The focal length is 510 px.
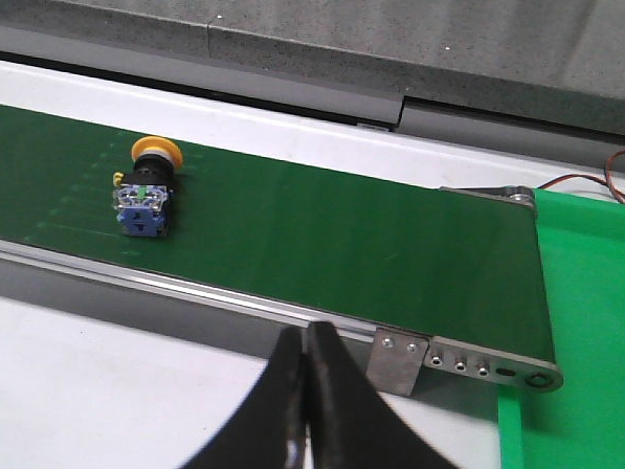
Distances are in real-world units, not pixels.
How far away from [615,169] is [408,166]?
0.760 ft

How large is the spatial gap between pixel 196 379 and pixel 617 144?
1.635ft

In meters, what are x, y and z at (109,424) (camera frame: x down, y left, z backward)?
(0.124, 0.133, -0.340)

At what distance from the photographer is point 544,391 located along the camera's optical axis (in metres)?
0.326

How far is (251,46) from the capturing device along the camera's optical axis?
55.6 centimetres

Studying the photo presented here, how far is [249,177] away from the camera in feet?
1.375

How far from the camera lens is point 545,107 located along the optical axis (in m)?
0.537

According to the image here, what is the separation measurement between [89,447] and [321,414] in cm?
30.5

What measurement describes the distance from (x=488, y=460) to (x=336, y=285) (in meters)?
0.149

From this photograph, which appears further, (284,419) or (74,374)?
(74,374)

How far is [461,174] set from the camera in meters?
0.562

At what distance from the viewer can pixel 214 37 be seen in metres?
0.557

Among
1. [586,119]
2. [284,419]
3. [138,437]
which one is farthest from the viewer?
[586,119]

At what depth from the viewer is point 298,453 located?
67 mm

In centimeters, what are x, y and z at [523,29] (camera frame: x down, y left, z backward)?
(-24.5, -25.2, -62.1)

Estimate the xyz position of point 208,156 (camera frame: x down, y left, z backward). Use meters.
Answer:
(-0.066, 0.088, -0.435)

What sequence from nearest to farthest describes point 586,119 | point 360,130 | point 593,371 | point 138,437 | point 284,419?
point 284,419
point 138,437
point 593,371
point 586,119
point 360,130

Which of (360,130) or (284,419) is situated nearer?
(284,419)

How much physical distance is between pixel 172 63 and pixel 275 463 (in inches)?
23.74

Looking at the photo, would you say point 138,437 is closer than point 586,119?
Yes

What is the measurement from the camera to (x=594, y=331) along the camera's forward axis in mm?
422

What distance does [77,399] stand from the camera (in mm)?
350

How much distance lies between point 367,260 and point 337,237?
0.097ft
